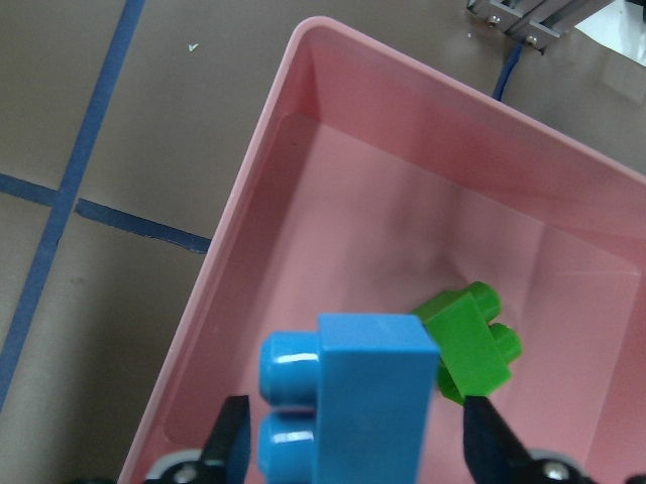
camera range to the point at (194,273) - 29 centimeters
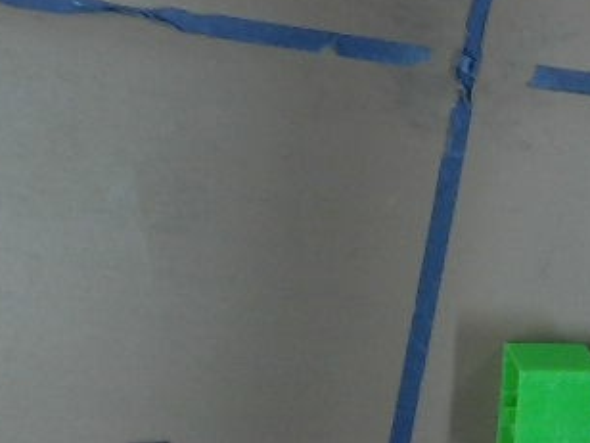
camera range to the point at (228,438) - 42 centimeters
